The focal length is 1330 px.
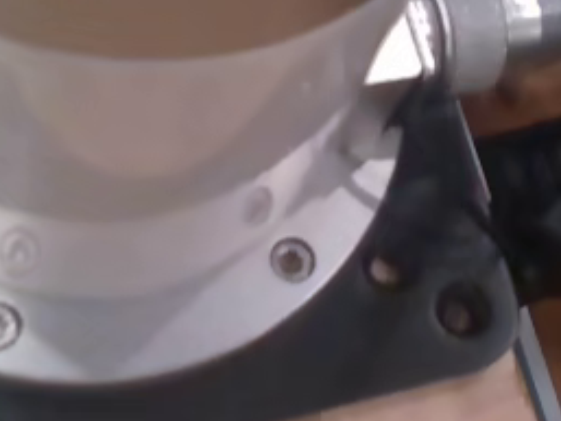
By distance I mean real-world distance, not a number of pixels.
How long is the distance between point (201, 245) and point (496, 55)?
0.085m

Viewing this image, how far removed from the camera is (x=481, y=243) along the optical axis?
10.98 inches

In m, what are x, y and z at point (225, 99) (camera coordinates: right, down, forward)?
(-0.005, -0.011, 0.133)

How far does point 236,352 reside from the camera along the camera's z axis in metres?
0.241

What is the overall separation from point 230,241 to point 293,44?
2.44 inches

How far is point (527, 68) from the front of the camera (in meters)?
0.245

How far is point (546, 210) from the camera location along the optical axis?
0.917ft

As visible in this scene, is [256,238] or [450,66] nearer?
[256,238]

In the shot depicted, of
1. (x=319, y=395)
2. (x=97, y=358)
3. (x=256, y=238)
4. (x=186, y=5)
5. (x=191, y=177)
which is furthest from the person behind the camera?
(x=319, y=395)

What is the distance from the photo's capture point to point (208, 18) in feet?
0.379

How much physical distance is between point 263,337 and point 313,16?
0.130 metres

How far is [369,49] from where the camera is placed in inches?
5.50

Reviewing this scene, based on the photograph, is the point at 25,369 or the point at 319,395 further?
the point at 319,395

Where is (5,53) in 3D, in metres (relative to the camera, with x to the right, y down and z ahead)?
(-0.025, -0.014, 0.123)

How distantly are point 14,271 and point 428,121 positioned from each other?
80 mm

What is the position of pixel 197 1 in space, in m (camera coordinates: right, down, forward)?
(-0.007, -0.018, 0.112)

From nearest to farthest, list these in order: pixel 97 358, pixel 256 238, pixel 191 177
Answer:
1. pixel 191 177
2. pixel 256 238
3. pixel 97 358

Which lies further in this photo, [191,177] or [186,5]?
[191,177]

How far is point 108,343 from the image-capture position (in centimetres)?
22.4

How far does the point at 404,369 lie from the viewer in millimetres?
268

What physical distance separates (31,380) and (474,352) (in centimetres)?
9.0

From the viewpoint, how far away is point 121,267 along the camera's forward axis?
0.182 metres
